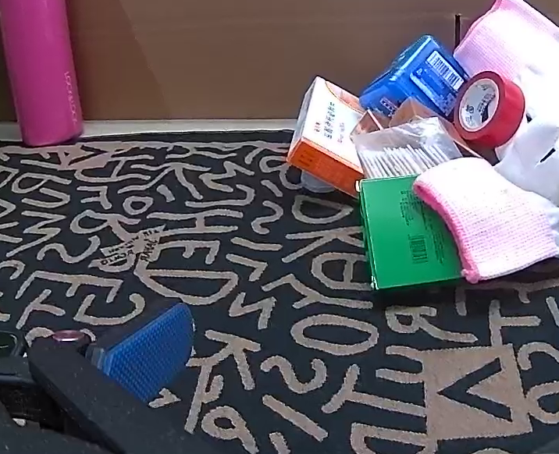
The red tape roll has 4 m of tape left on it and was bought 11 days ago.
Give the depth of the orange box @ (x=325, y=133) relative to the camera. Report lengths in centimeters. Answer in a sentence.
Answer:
The orange box @ (x=325, y=133) sits 38.6 cm from the camera.
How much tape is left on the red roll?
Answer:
4 m
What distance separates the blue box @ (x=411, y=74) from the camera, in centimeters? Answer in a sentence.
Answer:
The camera depth at the blue box @ (x=411, y=74) is 38.4 cm.
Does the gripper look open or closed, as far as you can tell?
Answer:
can't tell; only one blue-padded finger is clear
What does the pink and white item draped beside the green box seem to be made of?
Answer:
knitted fabric
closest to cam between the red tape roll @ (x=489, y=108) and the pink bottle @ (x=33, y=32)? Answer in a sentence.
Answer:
The red tape roll @ (x=489, y=108) and the pink bottle @ (x=33, y=32) differ in depth, and the closer of them is the red tape roll.
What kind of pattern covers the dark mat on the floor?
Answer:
scattered tan letters
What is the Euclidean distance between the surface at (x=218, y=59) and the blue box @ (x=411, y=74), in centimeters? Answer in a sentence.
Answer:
A string stretched from the surface at (x=218, y=59) to the blue box @ (x=411, y=74) would measure 19.1 cm.
